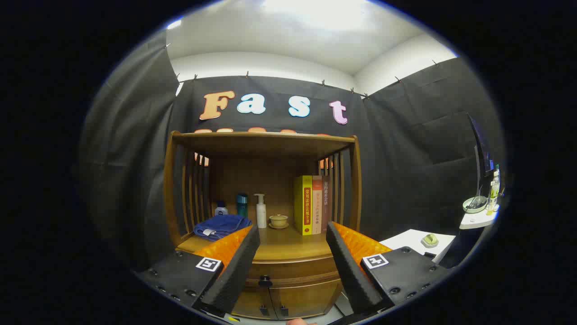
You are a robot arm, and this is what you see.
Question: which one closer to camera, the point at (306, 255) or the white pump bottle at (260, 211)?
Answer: The point at (306, 255)

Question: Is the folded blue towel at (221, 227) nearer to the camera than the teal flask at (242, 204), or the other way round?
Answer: The folded blue towel

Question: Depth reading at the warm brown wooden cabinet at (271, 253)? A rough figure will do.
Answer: 39 centimetres

